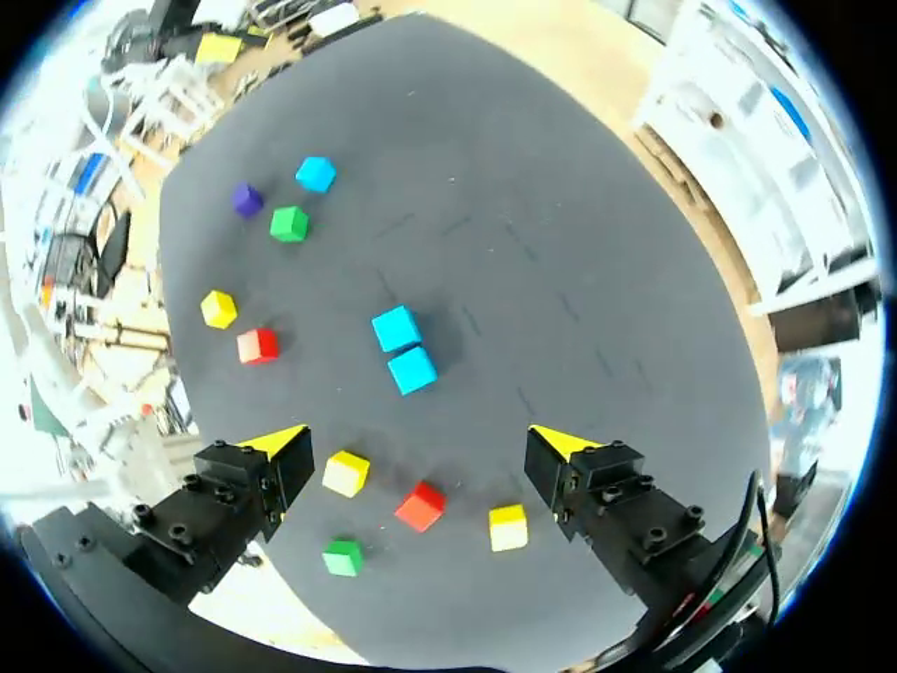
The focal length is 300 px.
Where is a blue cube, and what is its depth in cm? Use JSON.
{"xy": [412, 370], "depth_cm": 23.5}
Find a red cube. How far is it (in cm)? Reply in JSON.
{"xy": [422, 505], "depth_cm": 21.8}
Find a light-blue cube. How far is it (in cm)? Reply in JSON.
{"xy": [316, 174], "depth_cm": 28.4}
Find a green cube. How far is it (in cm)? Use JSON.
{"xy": [288, 220], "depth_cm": 27.7}
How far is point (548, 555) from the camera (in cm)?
21.8
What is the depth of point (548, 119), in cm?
27.9
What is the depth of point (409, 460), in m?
0.26
